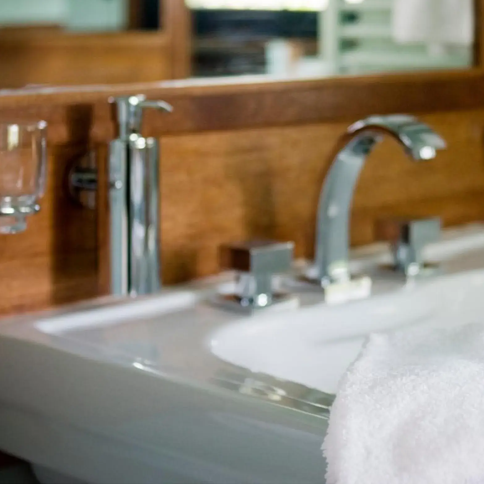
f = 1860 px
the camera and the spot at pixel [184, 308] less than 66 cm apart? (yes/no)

no

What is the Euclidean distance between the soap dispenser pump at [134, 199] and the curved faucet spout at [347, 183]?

around 23 cm

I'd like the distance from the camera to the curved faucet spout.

around 169 cm

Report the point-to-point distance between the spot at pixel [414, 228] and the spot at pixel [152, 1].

around 34 cm

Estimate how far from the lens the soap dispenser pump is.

around 155 cm

